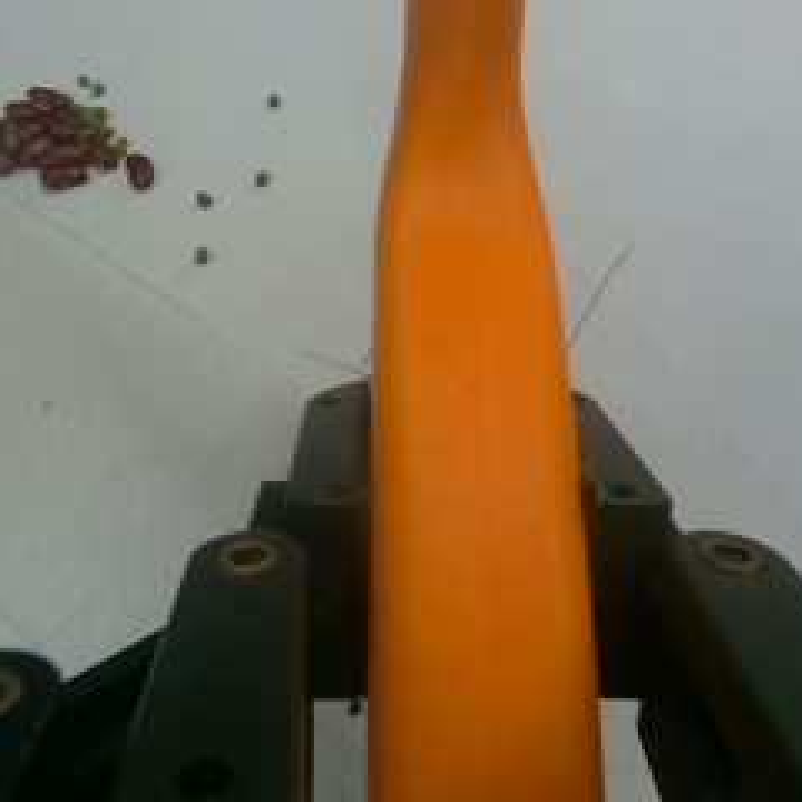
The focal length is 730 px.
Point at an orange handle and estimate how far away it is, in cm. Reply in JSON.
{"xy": [482, 683], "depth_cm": 7.0}
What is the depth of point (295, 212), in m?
0.24
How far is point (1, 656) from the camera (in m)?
0.06
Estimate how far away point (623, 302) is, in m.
0.23
